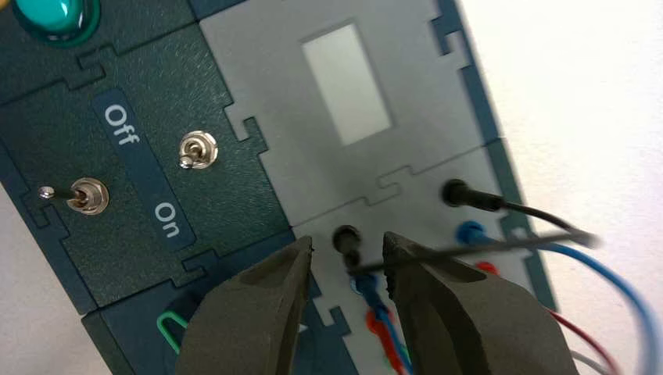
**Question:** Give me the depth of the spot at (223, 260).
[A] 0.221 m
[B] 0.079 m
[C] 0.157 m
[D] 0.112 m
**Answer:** [C] 0.157 m

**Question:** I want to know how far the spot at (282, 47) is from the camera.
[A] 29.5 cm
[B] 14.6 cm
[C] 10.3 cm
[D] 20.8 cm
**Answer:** [B] 14.6 cm

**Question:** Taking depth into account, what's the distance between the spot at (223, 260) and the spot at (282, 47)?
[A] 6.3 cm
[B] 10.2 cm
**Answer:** [B] 10.2 cm

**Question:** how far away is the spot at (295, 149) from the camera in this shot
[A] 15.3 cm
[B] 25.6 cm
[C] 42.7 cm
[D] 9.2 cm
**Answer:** [A] 15.3 cm

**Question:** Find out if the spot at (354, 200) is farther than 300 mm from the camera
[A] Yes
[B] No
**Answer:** [B] No

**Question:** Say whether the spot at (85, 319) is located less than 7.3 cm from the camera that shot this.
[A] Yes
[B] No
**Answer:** [B] No

